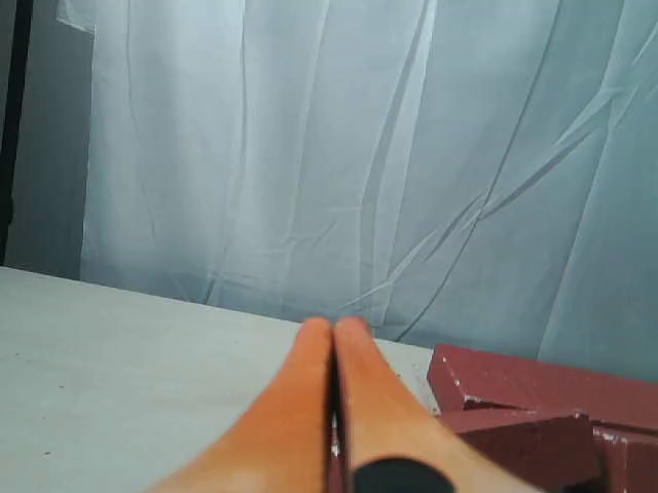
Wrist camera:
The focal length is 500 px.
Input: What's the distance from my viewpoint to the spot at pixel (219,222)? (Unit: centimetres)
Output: Approximately 73.8 centimetres
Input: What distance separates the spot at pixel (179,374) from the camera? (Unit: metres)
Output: Approximately 0.536 metres
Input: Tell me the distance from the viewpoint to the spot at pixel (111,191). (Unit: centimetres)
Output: Approximately 73.0 centimetres
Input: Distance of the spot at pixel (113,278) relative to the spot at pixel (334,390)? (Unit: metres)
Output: Approximately 0.738 metres
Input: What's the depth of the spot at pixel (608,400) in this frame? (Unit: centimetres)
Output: Approximately 59.2 centimetres
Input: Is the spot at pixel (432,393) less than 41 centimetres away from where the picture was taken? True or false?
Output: False
